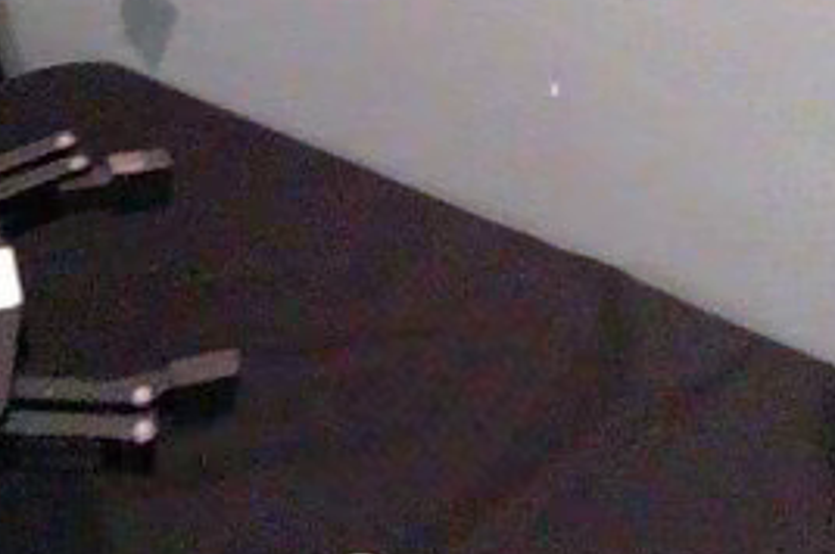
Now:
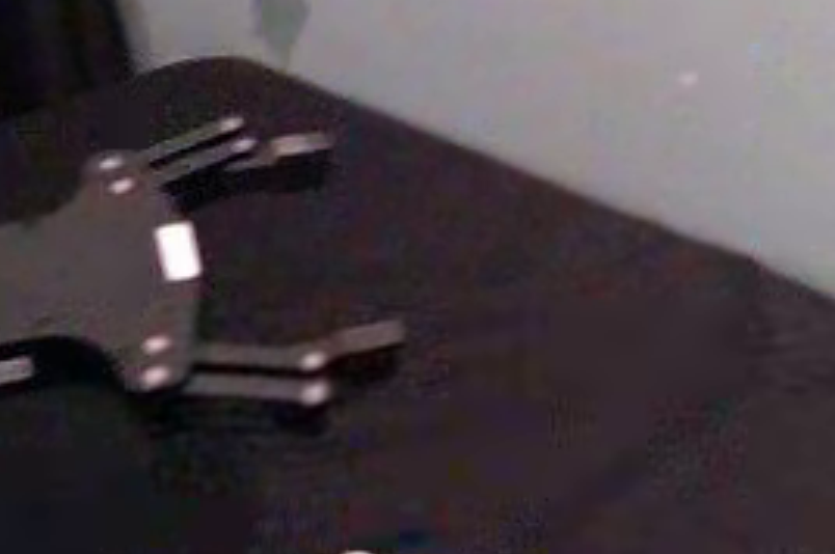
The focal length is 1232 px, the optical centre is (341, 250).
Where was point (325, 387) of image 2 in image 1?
[155, 423]
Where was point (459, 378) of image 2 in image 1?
[319, 398]
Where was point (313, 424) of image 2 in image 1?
[144, 461]
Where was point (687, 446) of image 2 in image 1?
[549, 466]
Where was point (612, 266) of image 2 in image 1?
[478, 280]
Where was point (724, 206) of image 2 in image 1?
[591, 219]
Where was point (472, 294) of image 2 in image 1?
[335, 310]
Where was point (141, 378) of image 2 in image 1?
out of view
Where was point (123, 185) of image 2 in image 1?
out of view
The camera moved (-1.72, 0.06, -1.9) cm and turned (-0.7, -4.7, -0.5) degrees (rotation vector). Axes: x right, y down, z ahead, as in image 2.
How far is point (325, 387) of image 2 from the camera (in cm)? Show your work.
In image 1: (155, 423)
Lens distortion: small
Corrected for the turn = (155, 423) rotated by (0.7, 4.7, 0.5) degrees = (256, 405)
Shift in x = 256 - 325 = -69 px
Pixels from centre = 256 - 341 = -85 px
Depth = (focal length × move right - pixels from centre × move ahead) / shift = (1232 × (-1.72) - (-85) × (-1.9)) / (-69) = (-2119.04 - 161.5) / (-69) = -2280.54 / (-69) = 33.1 cm
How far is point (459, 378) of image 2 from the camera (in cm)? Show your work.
In image 1: (319, 398)
Lens distortion: small
Corrected for the turn = (319, 398) rotated by (0.7, 4.7, 0.5) degrees = (419, 383)
Shift in x = 419 - 459 = -40 px
Pixels from centre = 419 - 341 = 78 px
Depth = (focal length × move right - pixels from centre × move ahead) / shift = (1232 × (-1.72) - 78 × (-1.9)) / (-40) = (-2119.04 - (-148.2)) / (-40) = -1970.84 / (-40) = 49.3 cm
